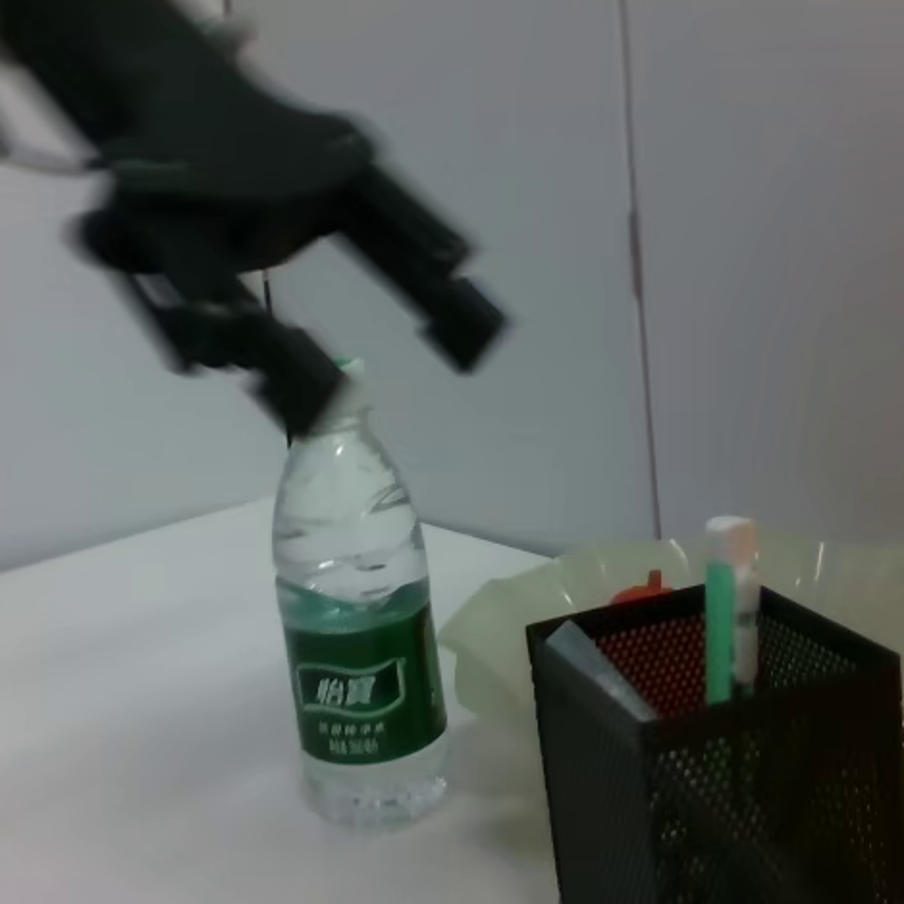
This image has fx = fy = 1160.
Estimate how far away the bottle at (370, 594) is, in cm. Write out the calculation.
Physical span ≈ 5.7 cm
Edges: (281, 605), (428, 587)
Apparent span = √((428 - 281)² + (605 - 587)²) = 148 px
Distance = focal length · physical span / apparent span = 1160 · 5.7 / 148 = 44.7 cm
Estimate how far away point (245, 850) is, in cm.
45.8
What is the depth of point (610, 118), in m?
0.625
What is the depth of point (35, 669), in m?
0.677
